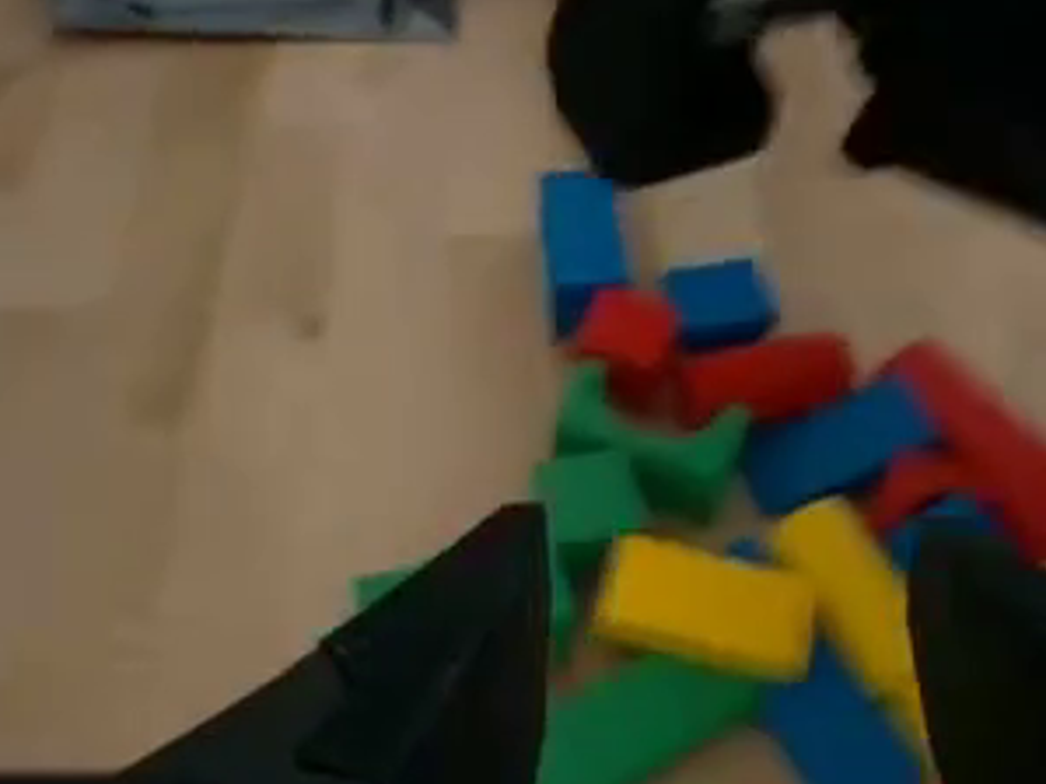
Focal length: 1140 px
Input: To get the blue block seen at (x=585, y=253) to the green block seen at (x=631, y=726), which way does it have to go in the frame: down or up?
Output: down
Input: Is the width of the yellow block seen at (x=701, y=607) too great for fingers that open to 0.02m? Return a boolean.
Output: True
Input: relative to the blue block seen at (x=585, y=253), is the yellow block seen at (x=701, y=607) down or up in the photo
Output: down
